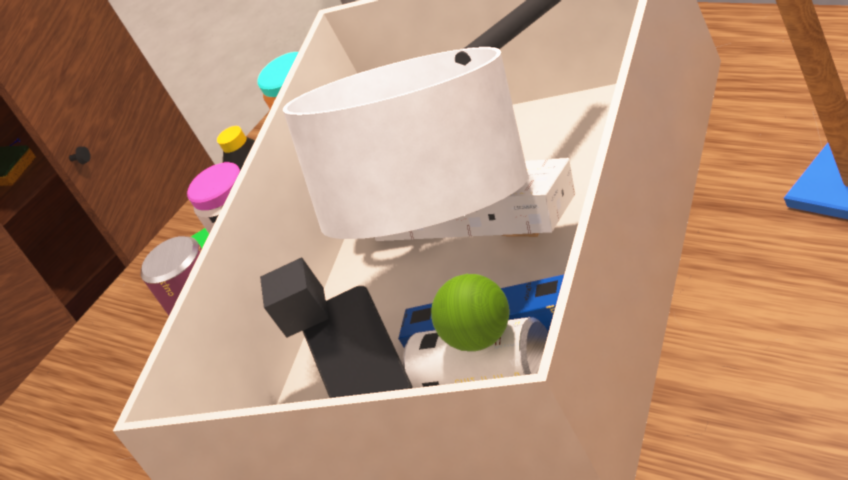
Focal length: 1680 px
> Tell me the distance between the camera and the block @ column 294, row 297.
Approx. 1.52 m.
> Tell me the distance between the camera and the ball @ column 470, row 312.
Approx. 1.41 m.
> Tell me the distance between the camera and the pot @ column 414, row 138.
Approx. 1.41 m.
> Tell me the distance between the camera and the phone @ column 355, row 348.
Approx. 1.51 m.
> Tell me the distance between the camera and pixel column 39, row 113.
Approx. 2.51 m.
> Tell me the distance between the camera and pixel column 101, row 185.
Approx. 2.61 m.
